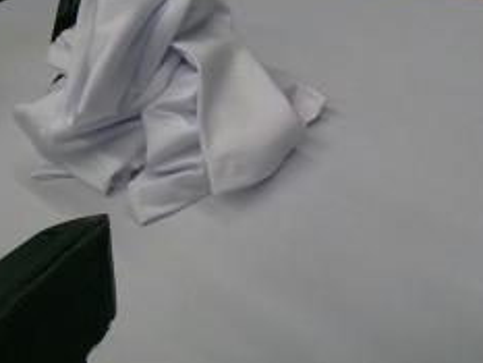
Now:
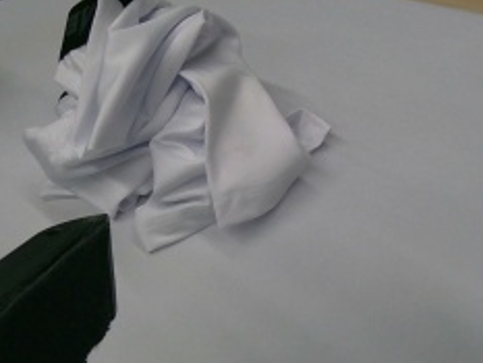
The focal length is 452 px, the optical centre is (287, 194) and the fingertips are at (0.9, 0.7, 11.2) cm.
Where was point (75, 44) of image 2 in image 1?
[66, 24]
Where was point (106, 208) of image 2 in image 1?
[99, 183]
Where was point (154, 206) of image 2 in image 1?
[147, 176]
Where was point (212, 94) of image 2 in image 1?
[205, 63]
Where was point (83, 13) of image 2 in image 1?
out of view
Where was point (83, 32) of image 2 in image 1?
[74, 12]
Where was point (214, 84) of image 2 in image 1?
[207, 54]
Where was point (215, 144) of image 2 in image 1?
[208, 111]
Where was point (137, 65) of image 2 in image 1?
[128, 33]
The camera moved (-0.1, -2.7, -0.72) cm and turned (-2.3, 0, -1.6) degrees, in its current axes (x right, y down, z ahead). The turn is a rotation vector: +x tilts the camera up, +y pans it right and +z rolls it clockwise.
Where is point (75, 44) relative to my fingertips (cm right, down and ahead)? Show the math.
Same point in image 1: (66, 24)
Lens distortion: small
Corrected for the turn = (66, 24) rotated by (2.3, 0, 1.6) degrees = (68, -3)
Shift in y = -3 - 44 = -47 px
Pixels from centre = -3 - 194 = -197 px
Depth = (focal length · move down - pixels from centre · move ahead) / shift = (452 · (-2.7) - (-197) · (-0.72)) / (-47) = (-1220.4 - 141.84) / (-47) = -1362.24 / (-47) = 29.0 cm
Right of the camera = (x - centre x) · depth / focal length = (75 - 287) · 29.0 / 452 = -13.6 cm
Down from the camera = (y - centre y) · depth / focal length = (44 - 194) · 29.0 / 452 = -9.6 cm
From the fingertips = (right, down, depth) - fingertips = (-13.6, -9.6, 29.0) - (0.9, 0.7, 11.2) = (-14.5, -10.3, 17.8) cm
Between the fingers? no
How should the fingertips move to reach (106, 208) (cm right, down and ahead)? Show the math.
Same point in image 1: (99, 183)
Lens distortion: small
Corrected for the turn = (99, 183) rotated by (2.3, 0, 1.6) degrees = (99, 160)
Shift in y = 160 - 208 = -48 px
Pixels from centre = 160 - 194 = -34 px
Depth = (focal length · move down - pixels from centre · move ahead) / shift = (452 · (-2.7) - (-34) · (-0.72)) / (-48) = (-1220.4 - 24.48) / (-48) = -1244.88 / (-48) = 25.9 cm
Right of the camera = (x - centre x) · depth / focal length = (106 - 287) · 25.9 / 452 = -10.4 cm
Down from the camera = (y - centre y) · depth / focal length = (208 - 194) · 25.9 / 452 = 0.8 cm
From the fingertips = (right, down, depth) - fingertips = (-10.4, 0.8, 25.9) - (0.9, 0.7, 11.2) = (-11.3, 0.1, 14.7) cm
Between the fingers? no
